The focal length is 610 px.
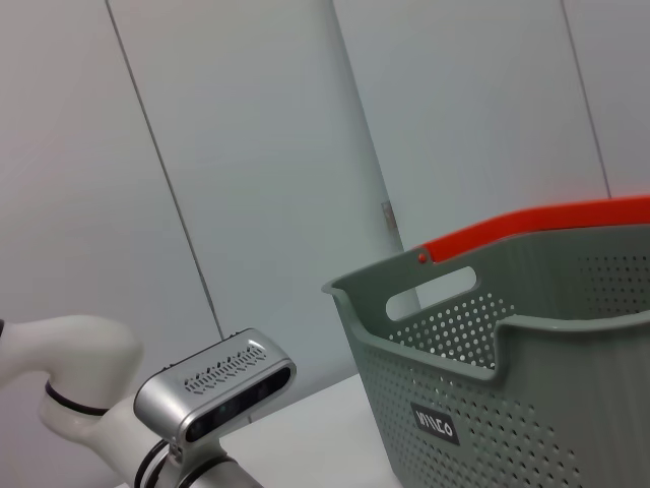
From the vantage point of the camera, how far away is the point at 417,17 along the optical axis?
0.75 metres

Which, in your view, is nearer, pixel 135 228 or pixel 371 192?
pixel 135 228

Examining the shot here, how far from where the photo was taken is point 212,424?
14.98 inches

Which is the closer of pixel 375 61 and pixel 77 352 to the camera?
pixel 77 352

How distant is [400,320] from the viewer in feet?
2.05

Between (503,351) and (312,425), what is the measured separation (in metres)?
0.48

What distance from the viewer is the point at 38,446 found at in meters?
0.78

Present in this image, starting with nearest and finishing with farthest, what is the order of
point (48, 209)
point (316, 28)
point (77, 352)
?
point (77, 352), point (48, 209), point (316, 28)

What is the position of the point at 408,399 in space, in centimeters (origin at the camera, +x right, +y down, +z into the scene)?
(5.9, 11.6, 46.8)

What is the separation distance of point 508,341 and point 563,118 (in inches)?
14.14

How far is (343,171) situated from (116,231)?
33.4cm

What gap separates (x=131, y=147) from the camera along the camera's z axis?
2.673 ft

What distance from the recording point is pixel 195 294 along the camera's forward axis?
851 millimetres

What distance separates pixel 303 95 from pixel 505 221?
38.1 centimetres

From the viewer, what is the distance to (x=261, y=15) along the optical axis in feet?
2.85

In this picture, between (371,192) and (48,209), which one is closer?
(48,209)

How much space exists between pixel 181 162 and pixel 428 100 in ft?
1.11

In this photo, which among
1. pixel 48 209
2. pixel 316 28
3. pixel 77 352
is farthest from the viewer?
pixel 316 28

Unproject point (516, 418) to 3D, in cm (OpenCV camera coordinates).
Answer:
(10.5, 9.8, 35.1)

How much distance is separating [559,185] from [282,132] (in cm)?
40.7

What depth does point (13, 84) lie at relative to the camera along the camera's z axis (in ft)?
2.50

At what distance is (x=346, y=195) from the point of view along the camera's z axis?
92.6 centimetres

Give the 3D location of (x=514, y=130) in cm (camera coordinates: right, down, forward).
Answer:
(19.9, -12.5, 67.1)
